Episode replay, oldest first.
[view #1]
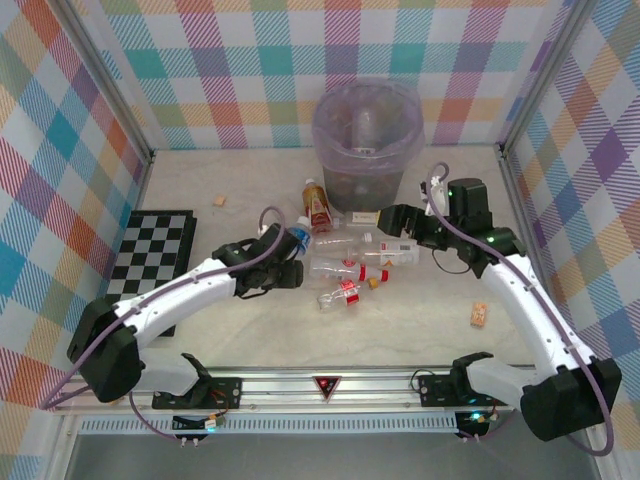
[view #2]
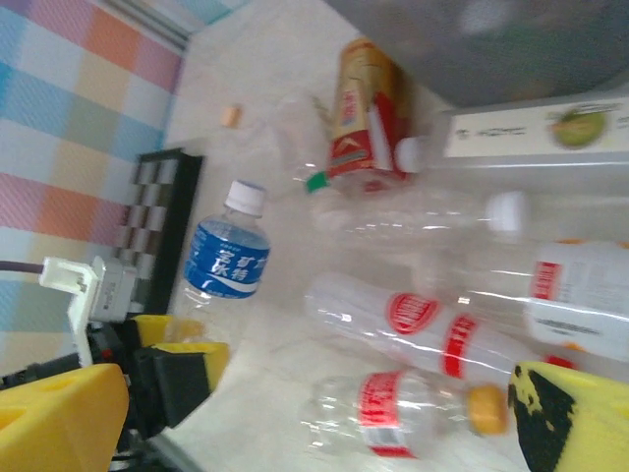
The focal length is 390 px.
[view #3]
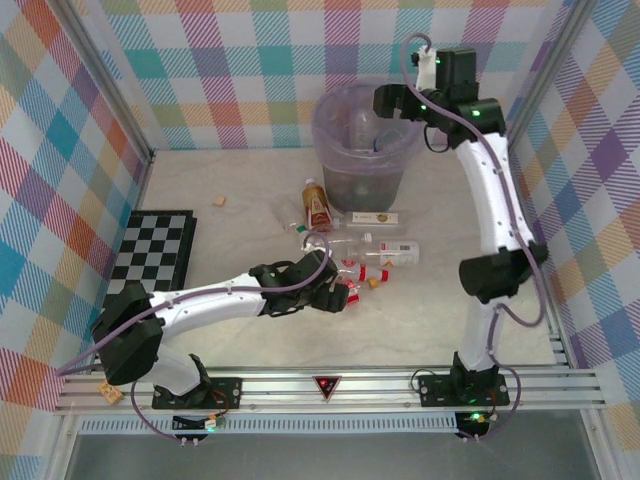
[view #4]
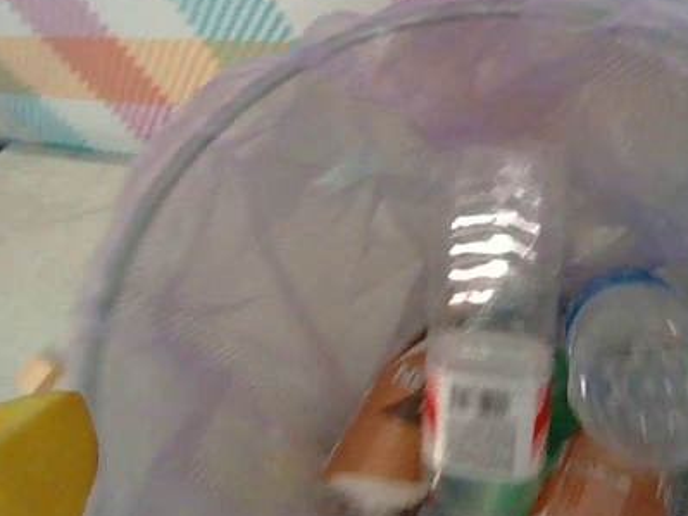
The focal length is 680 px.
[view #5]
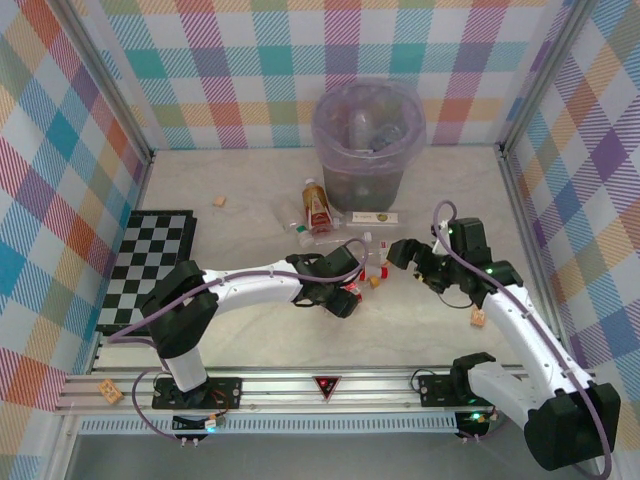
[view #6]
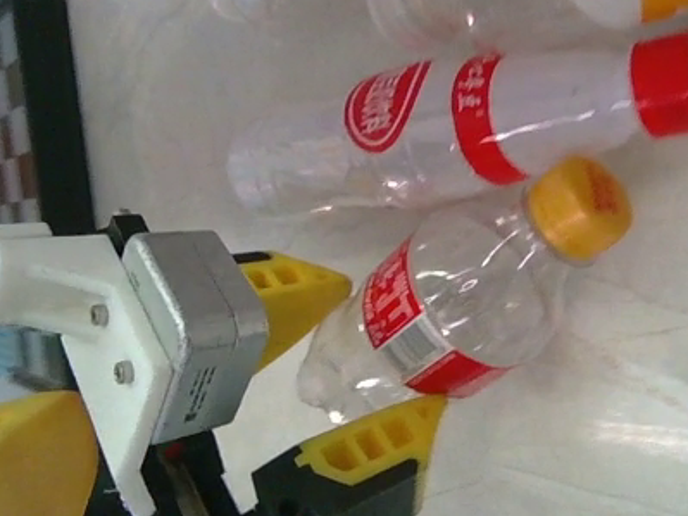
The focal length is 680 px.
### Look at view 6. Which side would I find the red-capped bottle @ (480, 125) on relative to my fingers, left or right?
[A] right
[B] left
A

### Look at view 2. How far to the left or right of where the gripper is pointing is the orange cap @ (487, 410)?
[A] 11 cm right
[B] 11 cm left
A

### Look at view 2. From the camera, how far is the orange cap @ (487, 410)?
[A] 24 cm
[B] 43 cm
A

